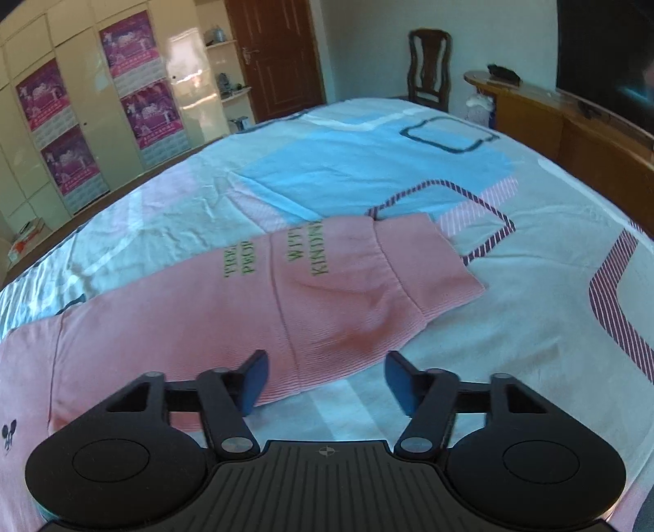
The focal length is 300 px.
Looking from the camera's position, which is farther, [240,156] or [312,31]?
[312,31]

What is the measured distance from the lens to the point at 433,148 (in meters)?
0.326

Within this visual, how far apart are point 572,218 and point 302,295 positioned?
0.258 meters

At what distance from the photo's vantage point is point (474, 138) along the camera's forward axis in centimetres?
32.5

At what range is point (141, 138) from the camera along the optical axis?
1.824m

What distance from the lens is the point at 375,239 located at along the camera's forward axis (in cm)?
24.3

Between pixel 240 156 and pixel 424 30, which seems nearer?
pixel 240 156

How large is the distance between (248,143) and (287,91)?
2.748m

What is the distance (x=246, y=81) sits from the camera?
2338mm

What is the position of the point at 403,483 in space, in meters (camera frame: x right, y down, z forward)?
(0.014, 0.037, 0.046)

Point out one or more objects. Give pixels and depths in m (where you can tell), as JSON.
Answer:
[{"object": "wooden chair", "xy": [429, 69], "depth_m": 1.652}, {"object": "bed sheet", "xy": [408, 163], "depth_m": 0.312}, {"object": "low wooden cabinet", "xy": [572, 119]}]

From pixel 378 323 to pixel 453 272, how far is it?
0.224 feet

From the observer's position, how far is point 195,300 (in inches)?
9.34

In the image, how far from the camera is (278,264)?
0.245 meters

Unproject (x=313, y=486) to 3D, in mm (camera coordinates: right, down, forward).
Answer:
(-2, 36, 46)

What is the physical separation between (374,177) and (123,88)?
2.338 metres

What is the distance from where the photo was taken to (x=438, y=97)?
67.20 inches

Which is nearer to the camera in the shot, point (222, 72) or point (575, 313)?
point (575, 313)
